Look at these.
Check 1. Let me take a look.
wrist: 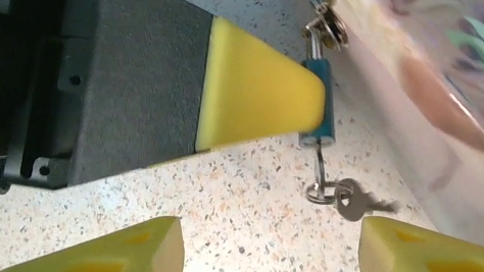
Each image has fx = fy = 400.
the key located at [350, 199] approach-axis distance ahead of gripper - 0.09 meters
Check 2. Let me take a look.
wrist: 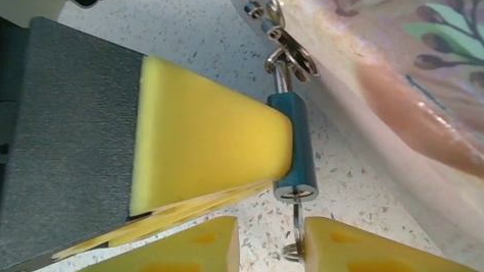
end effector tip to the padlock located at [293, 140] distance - 0.02 meters
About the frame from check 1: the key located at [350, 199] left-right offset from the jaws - right 0.04 meters
